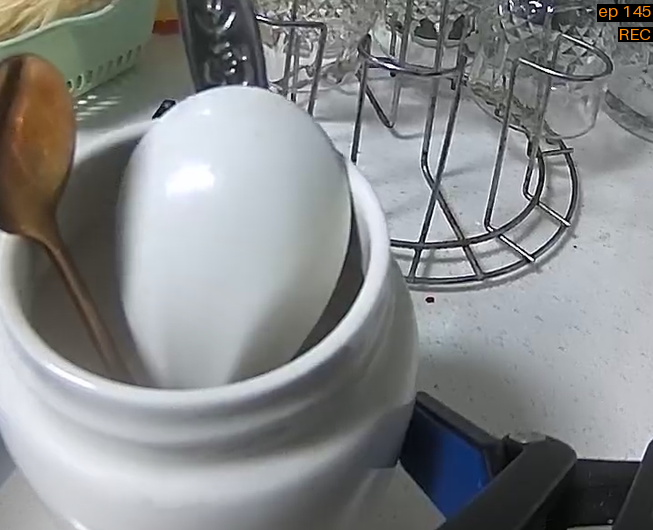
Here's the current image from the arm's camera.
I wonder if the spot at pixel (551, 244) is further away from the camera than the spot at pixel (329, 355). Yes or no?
yes
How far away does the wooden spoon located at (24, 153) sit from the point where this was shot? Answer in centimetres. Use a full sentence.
The distance from the camera to the wooden spoon located at (24, 153) is 9.2 cm.
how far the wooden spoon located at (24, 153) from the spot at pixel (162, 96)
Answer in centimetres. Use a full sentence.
The real-world distance between the wooden spoon located at (24, 153) and the spot at pixel (162, 96) is approximately 26.7 cm.
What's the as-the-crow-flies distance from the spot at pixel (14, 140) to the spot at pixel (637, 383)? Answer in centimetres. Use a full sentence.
The vector from the spot at pixel (14, 140) to the spot at pixel (637, 383) has a length of 23.4 cm.
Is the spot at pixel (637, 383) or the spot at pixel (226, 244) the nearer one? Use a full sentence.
Between the spot at pixel (226, 244) and the spot at pixel (637, 383), the nearer to the camera turns out to be the spot at pixel (226, 244).
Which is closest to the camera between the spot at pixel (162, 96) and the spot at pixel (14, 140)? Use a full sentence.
Between the spot at pixel (162, 96) and the spot at pixel (14, 140), the one closer to the camera is the spot at pixel (14, 140).
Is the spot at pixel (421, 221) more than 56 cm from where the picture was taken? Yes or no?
no
